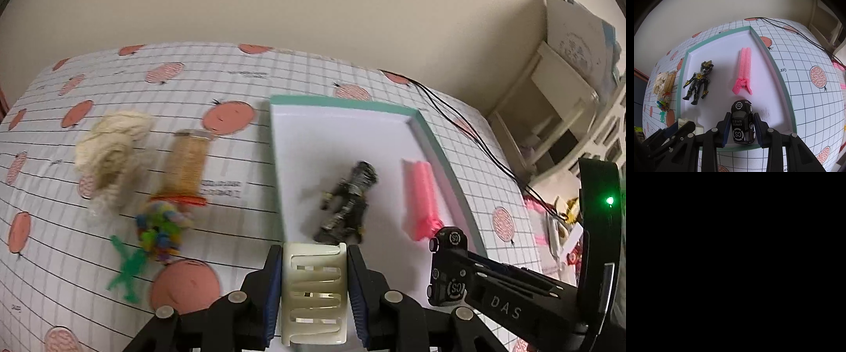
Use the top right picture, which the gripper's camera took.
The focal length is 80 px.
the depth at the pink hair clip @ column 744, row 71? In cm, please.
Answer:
Close to 14.5 cm.
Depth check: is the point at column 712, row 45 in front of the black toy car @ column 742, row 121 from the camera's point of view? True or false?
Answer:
False
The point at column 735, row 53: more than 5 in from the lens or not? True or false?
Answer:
True
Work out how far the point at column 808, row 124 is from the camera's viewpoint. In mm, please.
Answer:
114 mm or so.
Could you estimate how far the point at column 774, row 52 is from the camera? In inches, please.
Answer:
Close to 7.0 in.
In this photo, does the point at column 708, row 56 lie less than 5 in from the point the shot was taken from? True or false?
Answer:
False
